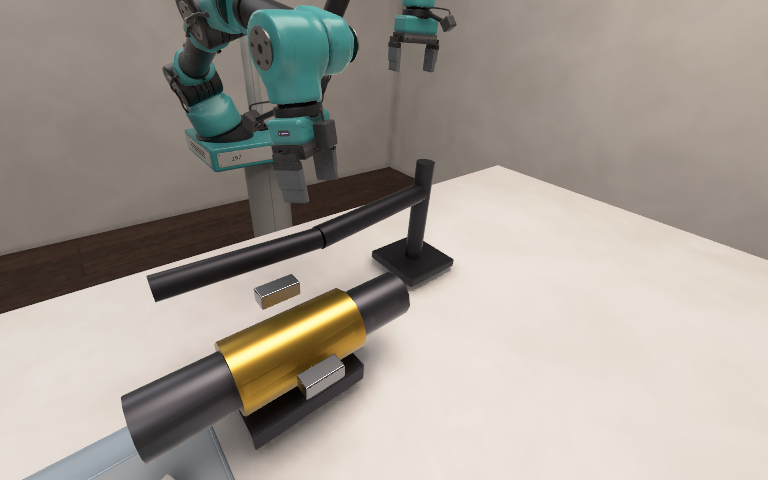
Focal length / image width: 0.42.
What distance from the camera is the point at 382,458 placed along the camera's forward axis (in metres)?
0.41

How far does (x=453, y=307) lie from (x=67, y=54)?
224.6cm

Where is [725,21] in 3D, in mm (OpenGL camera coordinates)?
(1493, 956, -1472)

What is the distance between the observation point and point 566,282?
2.443 feet

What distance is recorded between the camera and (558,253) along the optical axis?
846mm

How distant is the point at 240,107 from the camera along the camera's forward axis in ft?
7.53

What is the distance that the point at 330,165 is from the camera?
56.7cm

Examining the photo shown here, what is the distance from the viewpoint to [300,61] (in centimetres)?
42.6

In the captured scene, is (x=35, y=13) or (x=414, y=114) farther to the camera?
(x=414, y=114)

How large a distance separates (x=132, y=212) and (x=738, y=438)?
2.73 meters

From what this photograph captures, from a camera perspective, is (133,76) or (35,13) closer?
(35,13)

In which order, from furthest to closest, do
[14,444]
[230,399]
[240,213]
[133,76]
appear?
[240,213]
[133,76]
[14,444]
[230,399]

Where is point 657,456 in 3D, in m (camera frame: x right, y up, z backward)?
(0.355, -0.281, -0.437)

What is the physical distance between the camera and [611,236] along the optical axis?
37.08 inches

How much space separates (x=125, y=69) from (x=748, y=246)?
3317mm

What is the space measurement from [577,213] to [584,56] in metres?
1.38

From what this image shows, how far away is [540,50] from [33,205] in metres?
3.04

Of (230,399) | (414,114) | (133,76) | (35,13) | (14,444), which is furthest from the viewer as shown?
(414,114)

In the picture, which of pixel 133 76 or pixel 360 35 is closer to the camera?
pixel 133 76

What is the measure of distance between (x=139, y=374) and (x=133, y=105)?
80.17 inches

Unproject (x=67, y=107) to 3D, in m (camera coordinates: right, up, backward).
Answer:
(-1.647, 0.689, -1.752)

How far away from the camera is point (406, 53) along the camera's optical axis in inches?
112.70

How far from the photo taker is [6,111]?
5.323 feet
